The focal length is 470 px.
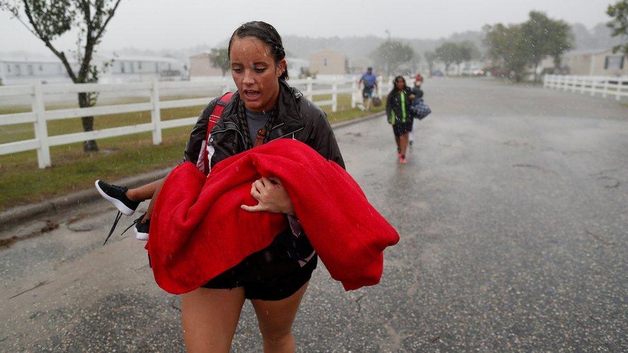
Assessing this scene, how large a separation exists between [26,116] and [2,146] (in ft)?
2.27

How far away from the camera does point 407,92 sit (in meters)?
9.62

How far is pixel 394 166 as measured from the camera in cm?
898

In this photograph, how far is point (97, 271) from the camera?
4.20 m

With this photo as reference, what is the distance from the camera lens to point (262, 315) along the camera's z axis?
209cm

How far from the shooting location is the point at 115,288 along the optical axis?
12.7 ft

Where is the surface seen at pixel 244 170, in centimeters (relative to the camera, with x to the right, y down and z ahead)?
(-25, -2, 173)

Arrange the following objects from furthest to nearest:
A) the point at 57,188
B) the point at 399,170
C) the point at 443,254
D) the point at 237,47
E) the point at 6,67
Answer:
the point at 6,67 → the point at 399,170 → the point at 57,188 → the point at 443,254 → the point at 237,47

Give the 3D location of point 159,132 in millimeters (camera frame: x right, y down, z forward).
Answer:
(-3339, -948, 10242)

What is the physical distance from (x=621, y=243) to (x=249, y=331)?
395cm

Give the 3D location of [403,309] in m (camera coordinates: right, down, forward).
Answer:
(0.67, 1.00, 3.54)

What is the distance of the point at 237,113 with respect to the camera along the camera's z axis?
1.98 metres

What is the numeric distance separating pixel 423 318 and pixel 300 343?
0.92 m

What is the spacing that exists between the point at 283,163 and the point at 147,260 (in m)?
3.31

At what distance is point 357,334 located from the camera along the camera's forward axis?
3.22 metres

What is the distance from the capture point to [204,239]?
1695mm

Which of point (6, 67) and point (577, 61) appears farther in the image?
point (577, 61)

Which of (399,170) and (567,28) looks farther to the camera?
(567,28)

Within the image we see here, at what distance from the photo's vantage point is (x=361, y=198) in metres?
1.75

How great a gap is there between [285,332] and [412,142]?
31.8 feet

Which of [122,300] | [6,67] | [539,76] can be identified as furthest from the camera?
[539,76]

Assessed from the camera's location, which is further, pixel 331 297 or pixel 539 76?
pixel 539 76

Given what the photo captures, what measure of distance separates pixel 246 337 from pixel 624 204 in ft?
18.2
